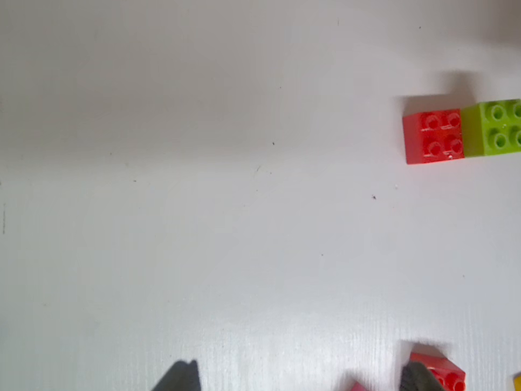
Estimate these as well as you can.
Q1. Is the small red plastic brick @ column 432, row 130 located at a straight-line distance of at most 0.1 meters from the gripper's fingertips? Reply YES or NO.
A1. NO

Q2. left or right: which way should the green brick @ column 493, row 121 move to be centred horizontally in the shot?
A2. left

